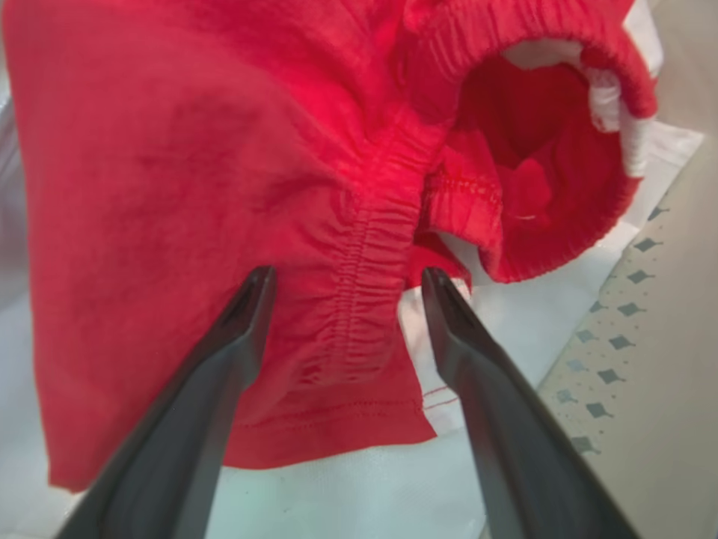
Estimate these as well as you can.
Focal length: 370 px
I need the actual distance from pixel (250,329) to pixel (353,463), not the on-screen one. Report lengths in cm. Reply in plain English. From pixel (250,329) to pixel (353,463) it is 10.6 cm.
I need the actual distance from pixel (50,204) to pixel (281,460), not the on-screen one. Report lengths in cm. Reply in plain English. From pixel (50,204) to pixel (281,460) it is 11.9 cm.
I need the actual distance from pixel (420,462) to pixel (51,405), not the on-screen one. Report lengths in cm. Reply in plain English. From pixel (420,462) to pixel (51,405) it is 13.7 cm.
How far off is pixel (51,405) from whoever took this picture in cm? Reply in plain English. From the viewpoint of this photo, pixel (51,405) is 8.3 cm away.
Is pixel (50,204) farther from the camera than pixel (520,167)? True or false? False
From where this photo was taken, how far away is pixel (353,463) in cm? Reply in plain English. Looking through the camera, pixel (353,463) is about 15.6 cm away.
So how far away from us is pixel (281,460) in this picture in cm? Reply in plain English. Pixel (281,460) has a depth from the camera of 14.3 cm.
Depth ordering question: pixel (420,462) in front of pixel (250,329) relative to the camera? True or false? False
